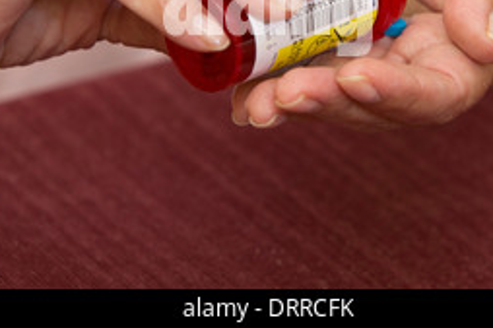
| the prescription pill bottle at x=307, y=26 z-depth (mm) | 547 |
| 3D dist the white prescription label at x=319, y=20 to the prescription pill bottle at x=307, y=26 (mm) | 5 |
